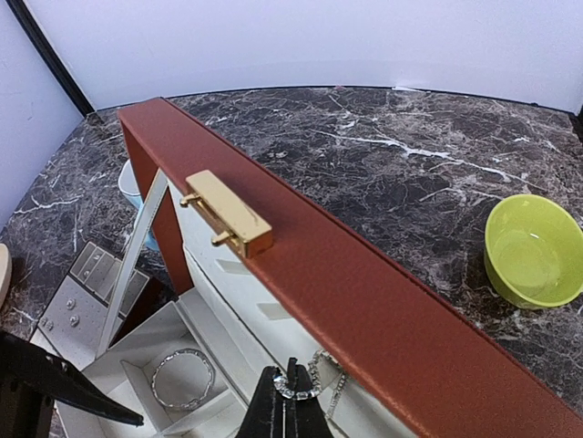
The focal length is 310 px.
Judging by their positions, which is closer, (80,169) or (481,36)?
(481,36)

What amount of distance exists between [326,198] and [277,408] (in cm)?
30.0

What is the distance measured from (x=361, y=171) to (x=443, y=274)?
6.27 inches

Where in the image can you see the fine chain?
(301,394)

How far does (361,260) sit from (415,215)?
0.256 m

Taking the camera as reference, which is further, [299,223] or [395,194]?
[395,194]

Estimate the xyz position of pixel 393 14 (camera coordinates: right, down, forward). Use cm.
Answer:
(16.5, -30.6, 37.6)

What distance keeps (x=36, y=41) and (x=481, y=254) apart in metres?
1.025

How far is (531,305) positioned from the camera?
0.192 m

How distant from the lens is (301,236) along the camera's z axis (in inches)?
3.75

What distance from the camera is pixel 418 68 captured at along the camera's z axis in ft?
1.434

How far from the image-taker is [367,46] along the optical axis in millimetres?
437

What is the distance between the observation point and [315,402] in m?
0.070

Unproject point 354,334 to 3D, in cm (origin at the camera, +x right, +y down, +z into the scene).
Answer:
(1.8, 2.8, 7.3)

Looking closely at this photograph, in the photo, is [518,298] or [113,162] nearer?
[518,298]

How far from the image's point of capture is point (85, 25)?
0.521 metres

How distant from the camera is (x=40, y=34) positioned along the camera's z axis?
548mm

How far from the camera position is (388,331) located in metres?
0.073
